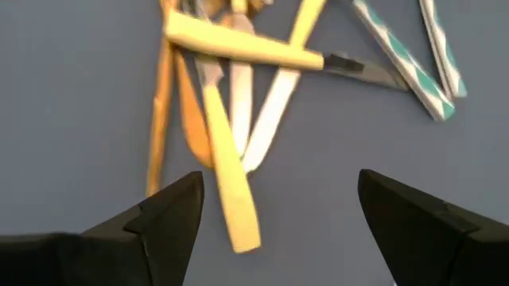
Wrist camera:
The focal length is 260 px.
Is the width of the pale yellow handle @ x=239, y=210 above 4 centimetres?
No.
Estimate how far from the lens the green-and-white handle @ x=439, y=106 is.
20.3 centimetres.
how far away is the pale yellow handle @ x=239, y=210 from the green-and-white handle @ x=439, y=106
17.8 centimetres.
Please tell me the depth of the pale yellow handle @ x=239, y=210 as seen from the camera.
16.0 centimetres.
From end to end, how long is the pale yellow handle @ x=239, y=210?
11.0 centimetres.
